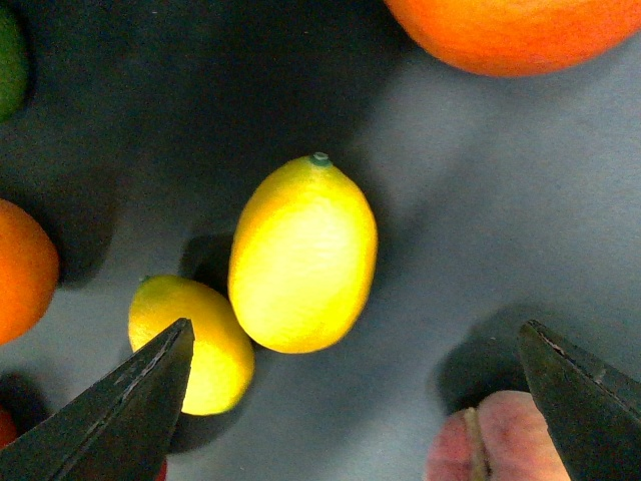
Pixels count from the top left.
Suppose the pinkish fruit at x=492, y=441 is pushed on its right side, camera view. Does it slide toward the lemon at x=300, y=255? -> yes
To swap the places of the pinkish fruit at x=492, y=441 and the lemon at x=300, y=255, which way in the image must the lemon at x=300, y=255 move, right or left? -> right
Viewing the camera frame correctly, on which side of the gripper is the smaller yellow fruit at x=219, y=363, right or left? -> left
